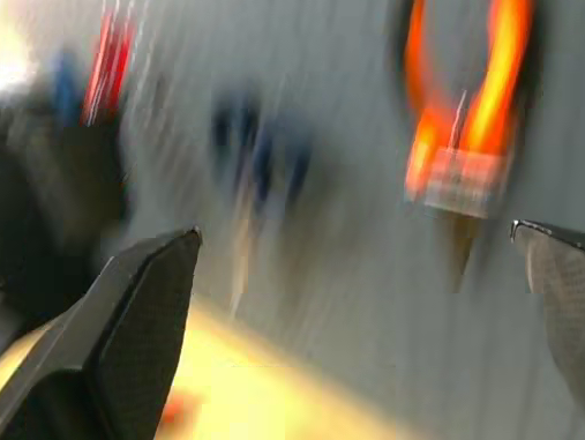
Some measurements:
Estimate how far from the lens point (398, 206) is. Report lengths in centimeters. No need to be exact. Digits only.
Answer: 25
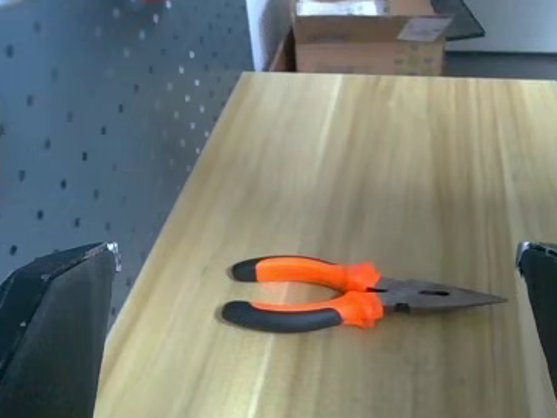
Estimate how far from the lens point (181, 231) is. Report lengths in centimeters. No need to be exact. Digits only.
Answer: 41
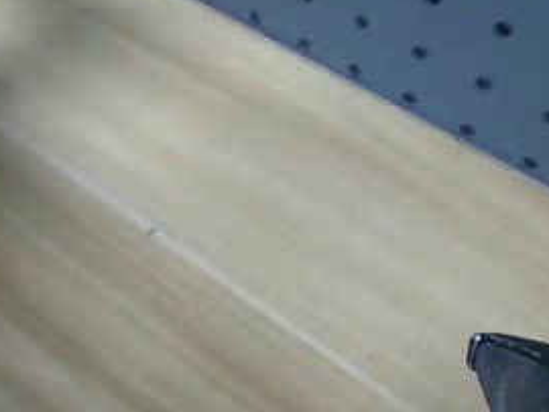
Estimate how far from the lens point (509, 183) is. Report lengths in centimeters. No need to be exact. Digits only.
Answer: 31
